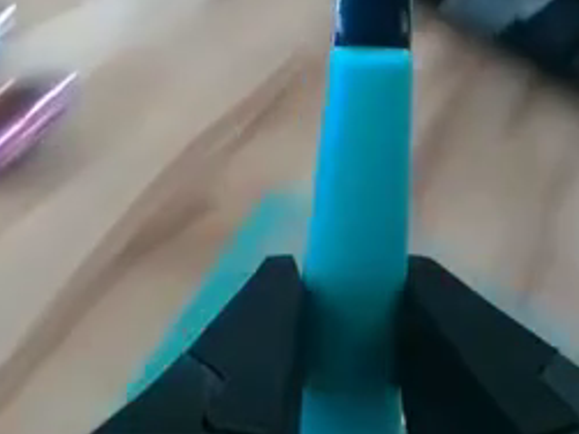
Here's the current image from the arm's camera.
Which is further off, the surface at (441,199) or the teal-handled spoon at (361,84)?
surface at (441,199)
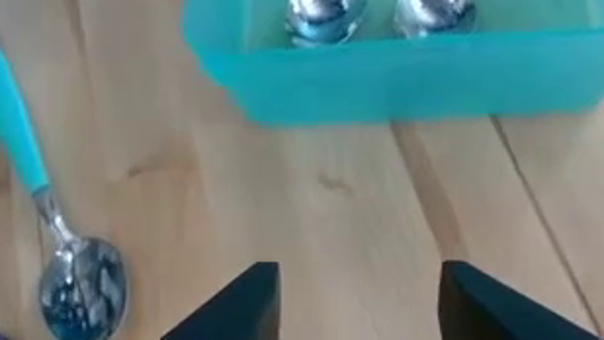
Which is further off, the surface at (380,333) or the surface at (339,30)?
surface at (339,30)
